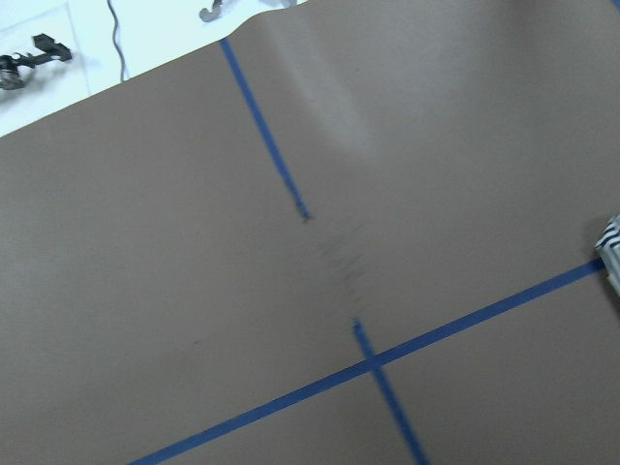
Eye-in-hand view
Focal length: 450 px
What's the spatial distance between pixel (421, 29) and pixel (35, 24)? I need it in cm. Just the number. 62.3
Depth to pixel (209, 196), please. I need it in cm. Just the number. 46.9
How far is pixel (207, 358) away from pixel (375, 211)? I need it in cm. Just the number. 21.0
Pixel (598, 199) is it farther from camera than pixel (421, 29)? No
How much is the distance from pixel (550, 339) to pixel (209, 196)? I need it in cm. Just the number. 34.5
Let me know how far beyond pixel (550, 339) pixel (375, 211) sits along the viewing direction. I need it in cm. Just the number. 5.8
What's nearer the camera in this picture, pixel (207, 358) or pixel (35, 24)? pixel (207, 358)
